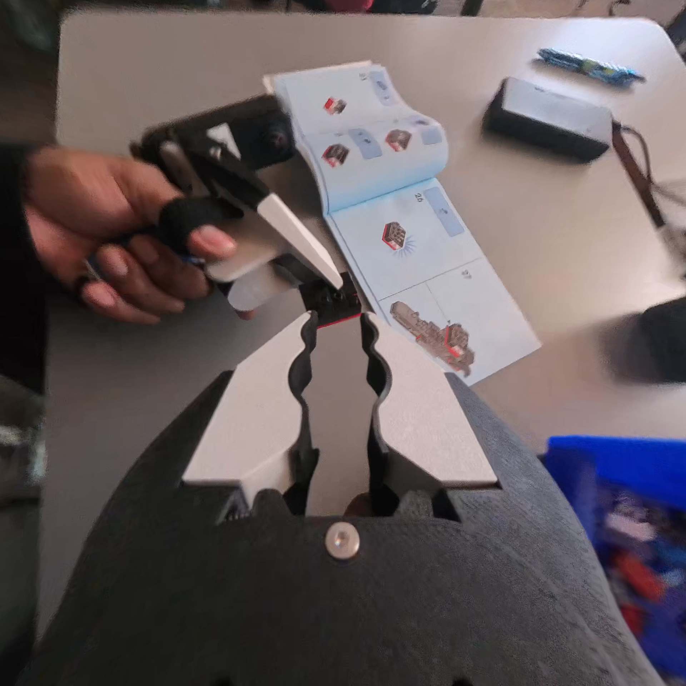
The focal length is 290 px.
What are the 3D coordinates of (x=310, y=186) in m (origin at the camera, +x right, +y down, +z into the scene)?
(-0.032, -0.151, 0.278)

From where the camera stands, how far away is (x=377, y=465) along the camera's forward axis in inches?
2.97

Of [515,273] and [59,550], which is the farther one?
[515,273]

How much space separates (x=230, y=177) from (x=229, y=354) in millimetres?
126

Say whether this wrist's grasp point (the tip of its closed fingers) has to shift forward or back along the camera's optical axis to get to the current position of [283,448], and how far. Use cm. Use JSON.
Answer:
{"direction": "back", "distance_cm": 8.3}

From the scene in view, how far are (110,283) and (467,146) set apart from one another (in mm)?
355

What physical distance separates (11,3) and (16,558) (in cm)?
199.8

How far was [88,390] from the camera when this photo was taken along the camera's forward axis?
21.2 cm

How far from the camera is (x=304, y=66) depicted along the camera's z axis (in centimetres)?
31.5

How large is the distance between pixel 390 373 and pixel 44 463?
25.4 centimetres

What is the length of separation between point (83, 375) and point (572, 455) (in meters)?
0.348

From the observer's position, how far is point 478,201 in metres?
0.294

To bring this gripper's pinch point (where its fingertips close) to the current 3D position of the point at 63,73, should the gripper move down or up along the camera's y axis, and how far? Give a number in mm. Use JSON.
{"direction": "up", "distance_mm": 246}

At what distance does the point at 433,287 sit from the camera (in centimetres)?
26.2

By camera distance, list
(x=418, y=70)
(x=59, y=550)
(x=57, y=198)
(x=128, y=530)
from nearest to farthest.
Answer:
1. (x=128, y=530)
2. (x=57, y=198)
3. (x=59, y=550)
4. (x=418, y=70)

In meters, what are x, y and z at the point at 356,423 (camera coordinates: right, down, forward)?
(0.011, 0.063, 0.226)

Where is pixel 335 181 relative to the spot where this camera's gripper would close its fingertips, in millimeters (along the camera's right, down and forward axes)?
(-5, -126, 98)

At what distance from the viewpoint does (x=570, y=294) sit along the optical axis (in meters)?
0.277

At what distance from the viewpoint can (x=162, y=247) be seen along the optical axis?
0.173 m

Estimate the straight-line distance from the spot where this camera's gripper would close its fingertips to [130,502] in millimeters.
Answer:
113

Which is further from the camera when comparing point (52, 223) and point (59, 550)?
point (59, 550)

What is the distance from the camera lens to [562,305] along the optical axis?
27.3cm

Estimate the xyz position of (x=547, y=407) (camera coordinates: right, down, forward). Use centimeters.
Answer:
(17.4, 5.5, 24.4)

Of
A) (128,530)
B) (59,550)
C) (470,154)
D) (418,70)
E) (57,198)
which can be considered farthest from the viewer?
(418,70)

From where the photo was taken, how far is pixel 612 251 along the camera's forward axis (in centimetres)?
29.6

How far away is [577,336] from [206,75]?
44.9cm

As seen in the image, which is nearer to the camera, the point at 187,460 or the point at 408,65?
the point at 187,460
